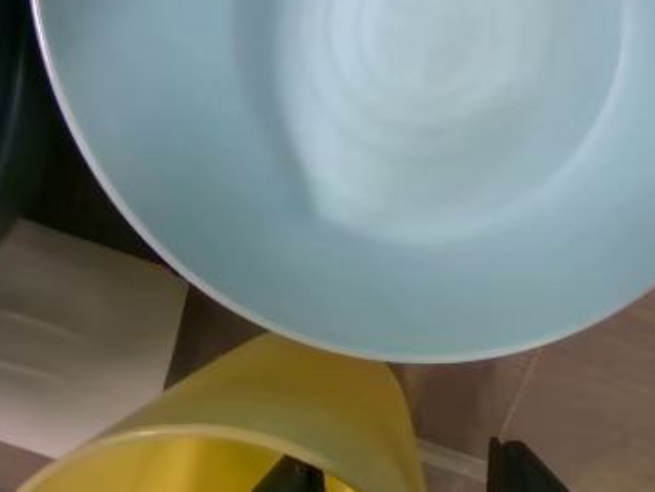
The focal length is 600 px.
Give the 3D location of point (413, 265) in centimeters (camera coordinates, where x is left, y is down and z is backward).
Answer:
(-1.9, 0.4, -12.9)

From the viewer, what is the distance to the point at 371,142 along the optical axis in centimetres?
13.9

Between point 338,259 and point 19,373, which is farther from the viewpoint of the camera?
point 19,373

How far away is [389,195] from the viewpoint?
0.140 m

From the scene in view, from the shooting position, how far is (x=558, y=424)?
17.2 cm

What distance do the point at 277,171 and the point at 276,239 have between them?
2.0 cm

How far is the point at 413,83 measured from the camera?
0.135 meters

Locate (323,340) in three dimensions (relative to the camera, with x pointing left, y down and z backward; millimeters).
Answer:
(0, 16, -101)

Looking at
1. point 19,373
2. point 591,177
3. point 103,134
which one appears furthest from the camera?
point 19,373

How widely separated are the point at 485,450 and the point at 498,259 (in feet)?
0.265

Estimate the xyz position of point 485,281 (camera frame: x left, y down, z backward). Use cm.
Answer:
(-3.2, 0.7, -11.7)

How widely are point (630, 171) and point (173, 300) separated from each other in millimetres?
127

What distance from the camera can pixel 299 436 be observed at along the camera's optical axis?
94mm

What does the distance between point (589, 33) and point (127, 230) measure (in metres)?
0.131

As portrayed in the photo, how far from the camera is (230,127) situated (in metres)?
0.132

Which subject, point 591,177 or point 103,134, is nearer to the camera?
point 103,134

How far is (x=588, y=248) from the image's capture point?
109 mm

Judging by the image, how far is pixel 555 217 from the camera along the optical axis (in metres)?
0.125

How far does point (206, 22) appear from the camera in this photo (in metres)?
0.128

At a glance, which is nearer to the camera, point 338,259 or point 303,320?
point 303,320

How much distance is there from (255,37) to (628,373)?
0.137 m

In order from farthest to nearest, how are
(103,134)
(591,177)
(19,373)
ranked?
1. (19,373)
2. (591,177)
3. (103,134)

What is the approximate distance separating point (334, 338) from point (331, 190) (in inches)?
1.89
